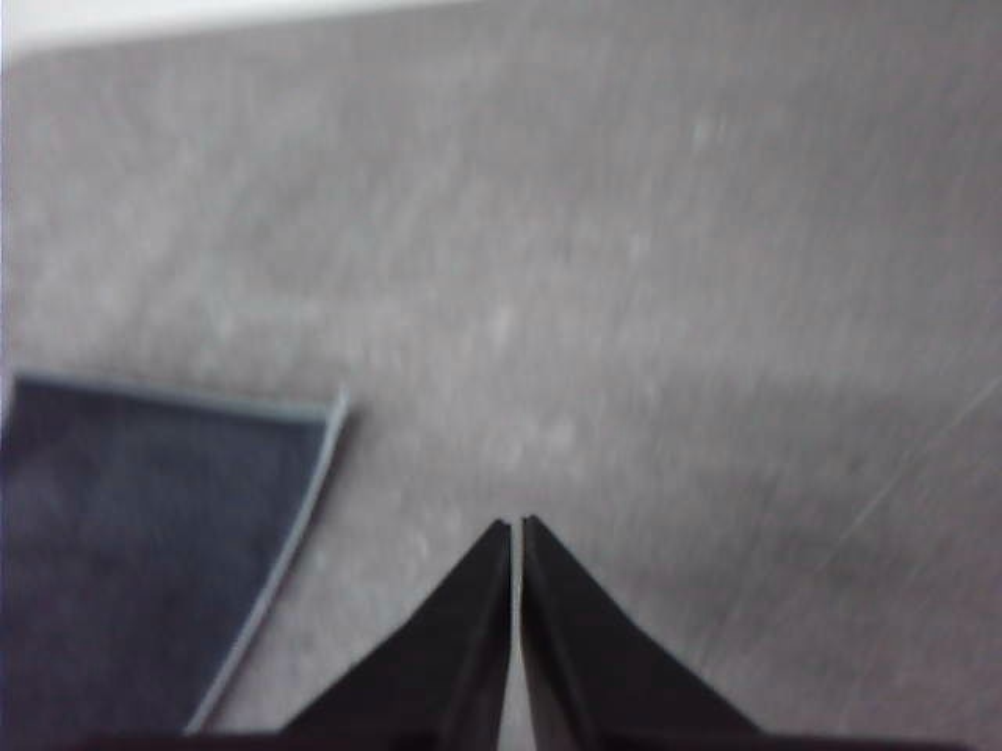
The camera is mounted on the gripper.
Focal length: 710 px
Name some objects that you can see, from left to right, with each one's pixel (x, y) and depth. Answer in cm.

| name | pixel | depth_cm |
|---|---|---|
| dark gray cloth | [146, 535] | 38.1 |
| dark gray cloth | [708, 293] | 35.6 |

